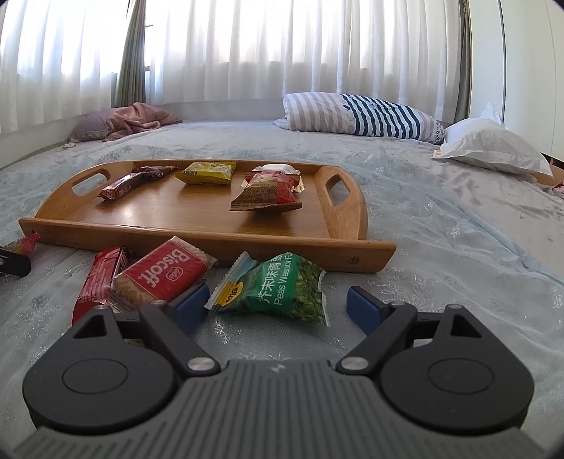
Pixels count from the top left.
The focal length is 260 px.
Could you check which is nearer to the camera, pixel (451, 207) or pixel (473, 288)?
Pixel (473, 288).

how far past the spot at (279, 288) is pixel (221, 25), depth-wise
1205 millimetres.

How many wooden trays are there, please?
One

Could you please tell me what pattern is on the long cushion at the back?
Dark and white stripes

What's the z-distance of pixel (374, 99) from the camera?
1365 millimetres.

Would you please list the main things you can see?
There is a wooden tray with handles, several red, green and yellow packets, black gripper parts, cushions, a folded brownish-pink cloth and pale curtains on a grey fabric-covered surface.

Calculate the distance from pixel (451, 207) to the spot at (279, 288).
317 millimetres.

